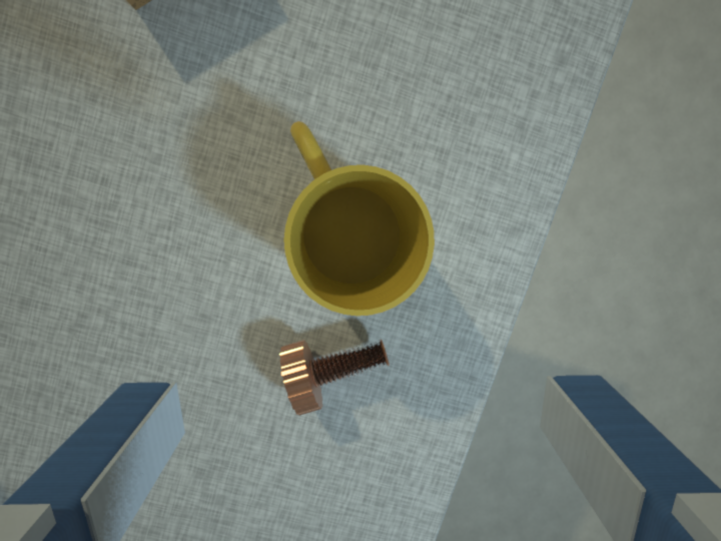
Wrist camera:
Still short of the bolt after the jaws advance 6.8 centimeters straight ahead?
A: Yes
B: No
A: Yes
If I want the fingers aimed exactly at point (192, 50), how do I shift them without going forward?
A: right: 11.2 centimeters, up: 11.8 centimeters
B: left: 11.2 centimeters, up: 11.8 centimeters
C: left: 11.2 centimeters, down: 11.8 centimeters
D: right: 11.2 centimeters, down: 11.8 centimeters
B: left: 11.2 centimeters, up: 11.8 centimeters
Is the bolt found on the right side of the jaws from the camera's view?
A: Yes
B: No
B: No
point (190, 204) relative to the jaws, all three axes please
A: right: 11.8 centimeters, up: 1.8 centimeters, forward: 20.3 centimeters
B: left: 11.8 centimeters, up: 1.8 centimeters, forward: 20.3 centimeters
B: left: 11.8 centimeters, up: 1.8 centimeters, forward: 20.3 centimeters
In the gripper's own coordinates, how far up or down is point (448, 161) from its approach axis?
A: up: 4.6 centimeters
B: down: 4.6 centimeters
A: up: 4.6 centimeters
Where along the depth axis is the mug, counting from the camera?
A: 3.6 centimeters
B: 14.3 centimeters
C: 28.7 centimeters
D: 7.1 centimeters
C: 28.7 centimeters
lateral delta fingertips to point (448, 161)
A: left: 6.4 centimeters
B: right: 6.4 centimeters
B: right: 6.4 centimeters
